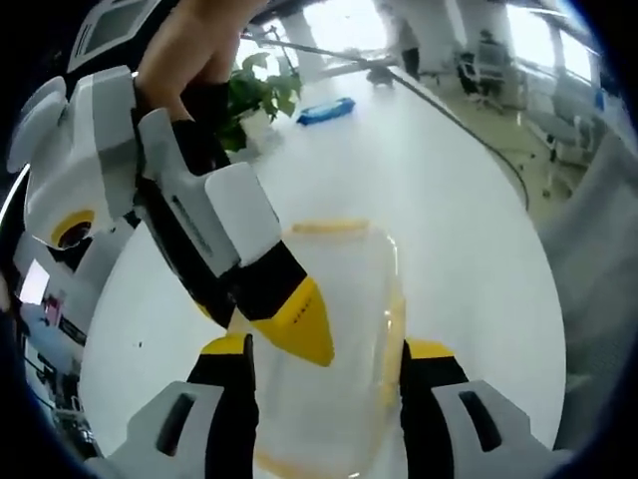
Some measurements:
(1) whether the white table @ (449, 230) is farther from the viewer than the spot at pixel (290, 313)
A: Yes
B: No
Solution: A
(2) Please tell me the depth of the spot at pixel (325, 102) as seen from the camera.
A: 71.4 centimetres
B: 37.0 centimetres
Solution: A
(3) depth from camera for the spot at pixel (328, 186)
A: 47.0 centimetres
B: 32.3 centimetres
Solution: B
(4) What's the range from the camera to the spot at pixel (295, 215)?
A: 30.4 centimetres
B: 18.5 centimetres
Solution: A
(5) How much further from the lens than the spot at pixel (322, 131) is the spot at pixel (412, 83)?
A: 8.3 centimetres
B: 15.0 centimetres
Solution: B
